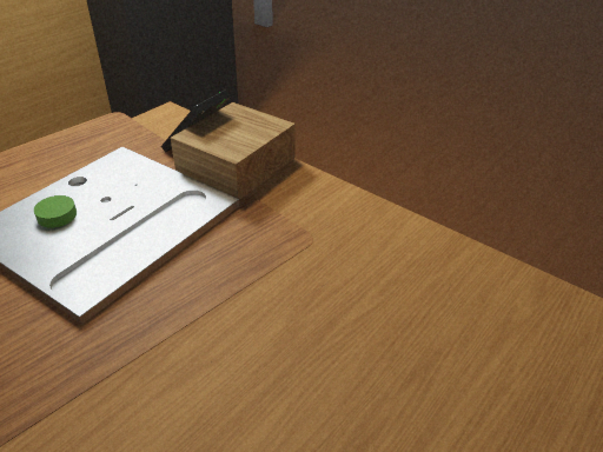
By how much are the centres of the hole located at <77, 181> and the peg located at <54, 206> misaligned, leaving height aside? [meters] 0.066 m
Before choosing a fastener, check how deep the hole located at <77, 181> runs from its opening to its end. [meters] 0.009 m
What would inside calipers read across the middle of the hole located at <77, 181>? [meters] 0.021 m
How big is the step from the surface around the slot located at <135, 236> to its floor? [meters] 0.006 m
